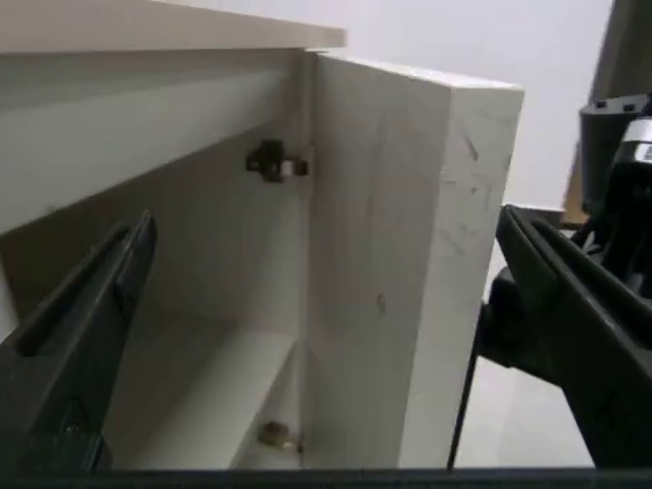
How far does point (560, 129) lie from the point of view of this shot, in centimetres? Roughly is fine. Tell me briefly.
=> Along the camera's viewing axis, point (560, 129) is 169 centimetres out.
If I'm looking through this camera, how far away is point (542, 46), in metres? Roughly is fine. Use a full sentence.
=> From the viewpoint of this photo, point (542, 46) is 1.61 metres away.
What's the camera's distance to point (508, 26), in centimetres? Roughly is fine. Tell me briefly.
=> Looking through the camera, point (508, 26) is about 160 centimetres away.
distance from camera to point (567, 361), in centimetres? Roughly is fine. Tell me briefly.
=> Point (567, 361) appears at a camera distance of 10 centimetres.
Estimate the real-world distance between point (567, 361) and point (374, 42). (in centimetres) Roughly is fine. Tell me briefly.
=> The distance separating point (567, 361) and point (374, 42) is roughly 171 centimetres.
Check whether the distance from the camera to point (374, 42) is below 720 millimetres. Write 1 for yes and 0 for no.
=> 0
